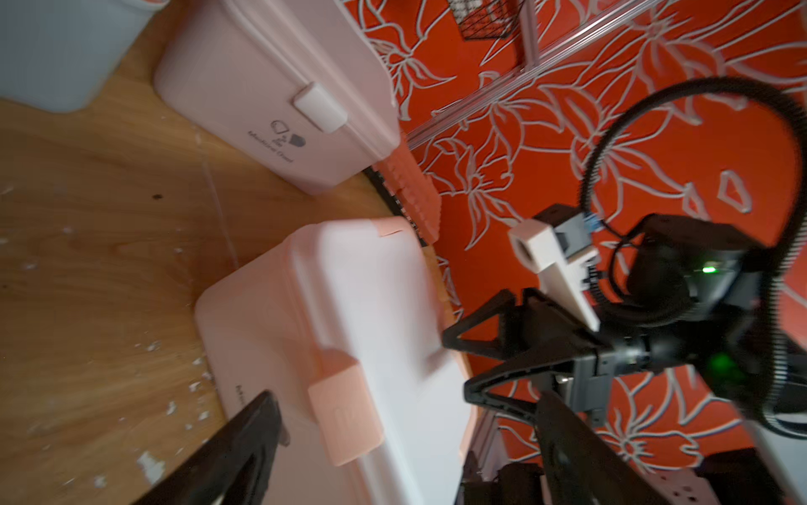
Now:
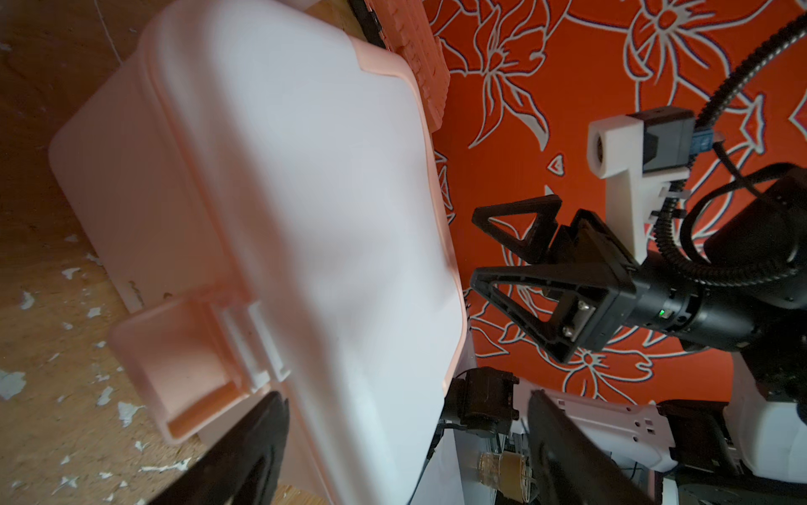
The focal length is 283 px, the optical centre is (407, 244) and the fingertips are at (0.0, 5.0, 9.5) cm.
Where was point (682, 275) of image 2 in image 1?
[628, 324]
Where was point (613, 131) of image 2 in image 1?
[533, 238]
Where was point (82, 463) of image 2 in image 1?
out of view
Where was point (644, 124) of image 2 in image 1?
[552, 226]
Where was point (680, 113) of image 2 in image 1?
[572, 211]
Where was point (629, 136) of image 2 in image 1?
[545, 238]
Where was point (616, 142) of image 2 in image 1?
[538, 245]
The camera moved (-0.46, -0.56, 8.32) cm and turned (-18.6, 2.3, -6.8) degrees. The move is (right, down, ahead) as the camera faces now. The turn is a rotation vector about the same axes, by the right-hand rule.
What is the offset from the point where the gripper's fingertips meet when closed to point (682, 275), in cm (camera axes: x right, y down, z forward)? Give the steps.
Match in image 1: (628, 324)
Lens distortion: small
With the camera's turn undone = (628, 324) rotated by (18.6, -2.3, 6.8) degrees = (595, 252)
Parallax in x = 595 - 682 = -87 px
Pixels from centre = 595 - 407 = 188 px
Depth = (focal length × move right - pixels from centre × move ahead) / parallax = (283 × (-0.46) - 188 × 8.32) / (-87) = (-130.18 - 1564.16) / (-87) = -1694.34 / (-87) = 19.5 cm
Right of the camera = (x - centre x) × depth / focal length = (682 - 407) × 19.5 / 283 = 18.9 cm
Down from the camera = (y - centre y) × depth / focal length = (275 - 244) × 19.5 / 283 = 2.1 cm
From the fingertips = (right, down, depth) - fingertips = (18.9, 2.1, 19.5) - (0.0, 5.0, 9.5) = (18.9, -2.9, 10.0) cm
Between the fingers? no
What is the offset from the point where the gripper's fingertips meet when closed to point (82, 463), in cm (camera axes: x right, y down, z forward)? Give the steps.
Match in image 1: out of view, so can't triangulate
Depth by eye ≈ 14.7 cm
Right of the camera ≈ -17.0 cm
Down from the camera ≈ 10.7 cm
From the fingertips = (right, down, depth) - fingertips = (-17.0, 10.7, 14.7) - (0.0, 5.0, 9.5) = (-17.0, 5.7, 5.2) cm
Between the fingers? no
